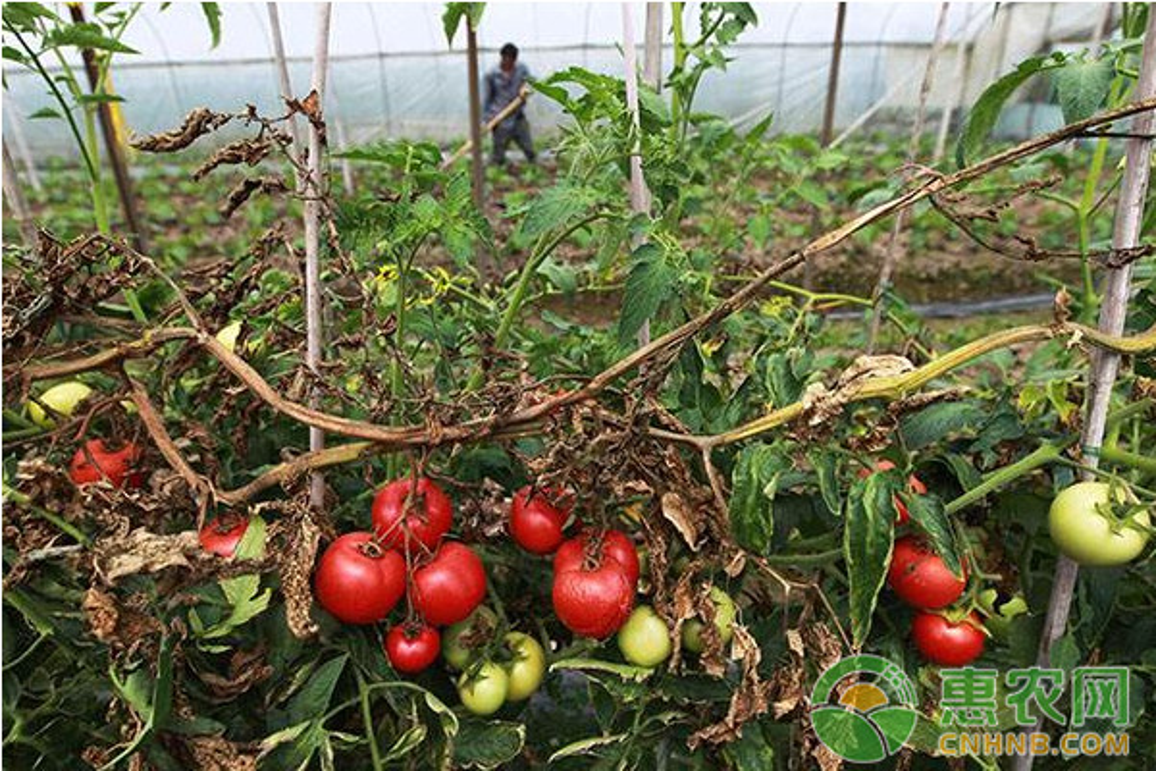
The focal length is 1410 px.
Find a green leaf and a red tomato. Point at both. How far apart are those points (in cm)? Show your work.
Green leaf: pixel (867, 548), depth ≈ 92.4 cm
Red tomato: pixel (359, 579), depth ≈ 94.9 cm
Difference across the image ≈ 33.7 cm
Depth difference = 94.9 - 92.4 = 2.5 cm
Total distance = √(difference across the image² + depth difference²) = √(33.7² + 2.5²) = 33.8 cm
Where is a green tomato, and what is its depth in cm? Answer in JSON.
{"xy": [1097, 527], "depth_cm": 98.2}
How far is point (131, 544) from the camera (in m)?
0.925
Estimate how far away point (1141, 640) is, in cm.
109.8
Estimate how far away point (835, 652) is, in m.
0.988
